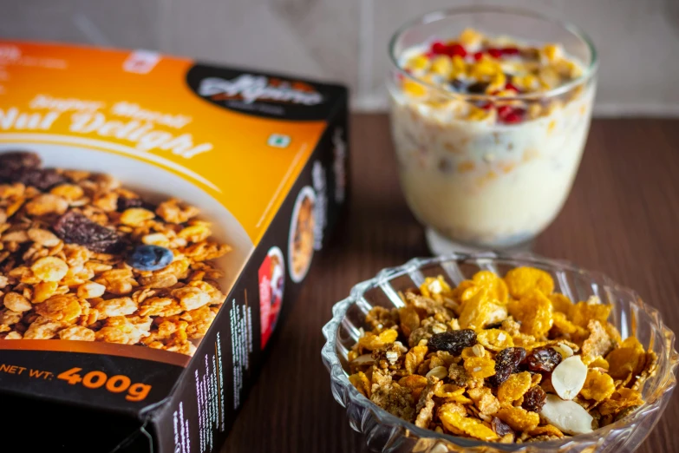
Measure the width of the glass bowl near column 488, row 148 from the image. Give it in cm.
The width of the glass bowl near column 488, row 148 is 8.0 cm.

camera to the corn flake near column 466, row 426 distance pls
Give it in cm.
Seen from the camera, the corn flake near column 466, row 426 lies at a depth of 36.4 cm.

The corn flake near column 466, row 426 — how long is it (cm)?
In real life, the corn flake near column 466, row 426 is about 1.9 cm long.

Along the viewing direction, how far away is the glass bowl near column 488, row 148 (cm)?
The glass bowl near column 488, row 148 sits 46.7 cm from the camera.

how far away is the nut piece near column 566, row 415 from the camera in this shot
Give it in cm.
The estimated depth of the nut piece near column 566, row 415 from the camera is 37.7 cm.

